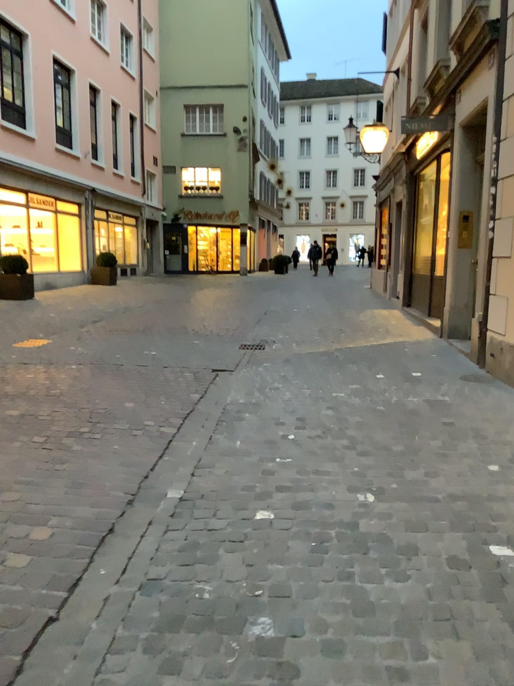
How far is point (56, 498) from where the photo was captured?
9.17 ft

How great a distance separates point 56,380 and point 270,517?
287 centimetres

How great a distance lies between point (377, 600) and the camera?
2.03 meters

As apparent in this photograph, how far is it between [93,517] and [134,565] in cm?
46

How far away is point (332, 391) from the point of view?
4840mm

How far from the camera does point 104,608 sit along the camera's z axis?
201 centimetres

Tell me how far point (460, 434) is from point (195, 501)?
1902 millimetres

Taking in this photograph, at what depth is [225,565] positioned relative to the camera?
89.0 inches

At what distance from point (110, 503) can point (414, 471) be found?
1.66m

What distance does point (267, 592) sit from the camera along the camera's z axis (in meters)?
2.08

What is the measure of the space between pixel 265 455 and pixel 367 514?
0.91 m

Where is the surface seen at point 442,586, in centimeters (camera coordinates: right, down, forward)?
(69, 93, 210)

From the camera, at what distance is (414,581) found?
7.01 feet

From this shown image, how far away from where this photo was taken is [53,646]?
1.82 metres

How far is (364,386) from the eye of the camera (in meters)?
4.99

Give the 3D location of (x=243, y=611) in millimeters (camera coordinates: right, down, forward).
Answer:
(-43, 963, 1976)

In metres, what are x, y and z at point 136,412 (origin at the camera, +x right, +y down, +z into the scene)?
(-0.89, 0.57, 4.20)
